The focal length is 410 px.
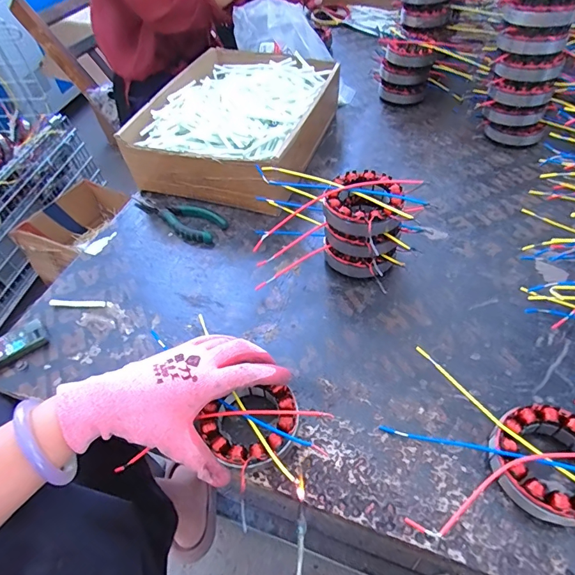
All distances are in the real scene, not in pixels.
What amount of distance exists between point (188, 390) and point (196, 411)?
21 mm

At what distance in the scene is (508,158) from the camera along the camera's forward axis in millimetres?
635

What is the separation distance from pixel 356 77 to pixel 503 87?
12.44 inches

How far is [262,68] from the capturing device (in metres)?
0.710

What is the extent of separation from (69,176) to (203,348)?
3.906ft

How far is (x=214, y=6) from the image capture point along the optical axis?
0.747 m

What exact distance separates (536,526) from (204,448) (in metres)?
0.266

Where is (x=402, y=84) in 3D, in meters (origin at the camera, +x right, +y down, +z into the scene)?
(0.205, -0.362, 0.729)

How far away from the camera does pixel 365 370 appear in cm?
41.3

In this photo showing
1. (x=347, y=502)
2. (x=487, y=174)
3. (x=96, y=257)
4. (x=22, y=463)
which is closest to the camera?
(x=22, y=463)

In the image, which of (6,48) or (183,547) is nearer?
(183,547)

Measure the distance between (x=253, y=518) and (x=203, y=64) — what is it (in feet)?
2.546

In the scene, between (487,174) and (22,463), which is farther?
(487,174)

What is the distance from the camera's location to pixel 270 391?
37.8 centimetres

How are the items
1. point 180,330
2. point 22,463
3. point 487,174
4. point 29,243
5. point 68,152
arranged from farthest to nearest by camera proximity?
point 68,152
point 29,243
point 487,174
point 180,330
point 22,463

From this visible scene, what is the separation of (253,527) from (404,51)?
0.841 meters

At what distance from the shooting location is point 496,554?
1.006 ft

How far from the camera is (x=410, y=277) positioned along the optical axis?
48.5 centimetres

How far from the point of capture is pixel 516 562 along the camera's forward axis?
0.991ft

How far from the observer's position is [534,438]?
356 millimetres

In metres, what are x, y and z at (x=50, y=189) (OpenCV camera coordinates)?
(-0.707, -0.293, 1.224)

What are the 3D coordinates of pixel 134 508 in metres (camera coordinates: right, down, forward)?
(-0.148, 0.214, 0.396)

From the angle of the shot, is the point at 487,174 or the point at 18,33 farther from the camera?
the point at 18,33
